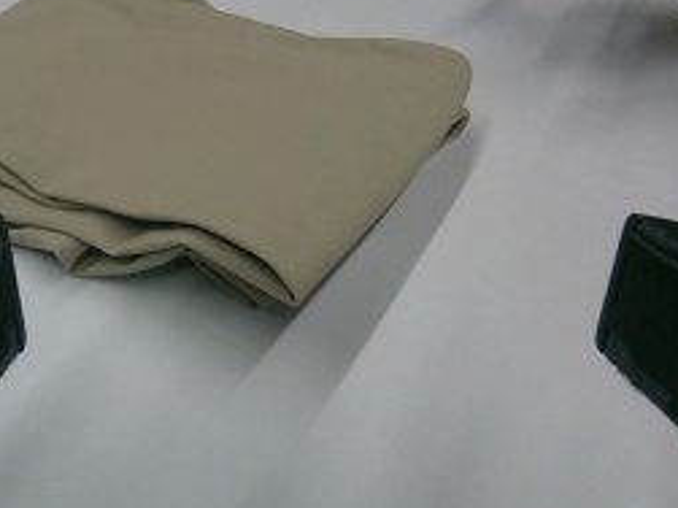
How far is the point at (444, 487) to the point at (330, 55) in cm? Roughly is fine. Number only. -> 19
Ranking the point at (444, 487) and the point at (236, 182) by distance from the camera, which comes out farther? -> point at (236, 182)
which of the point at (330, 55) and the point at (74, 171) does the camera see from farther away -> point at (330, 55)
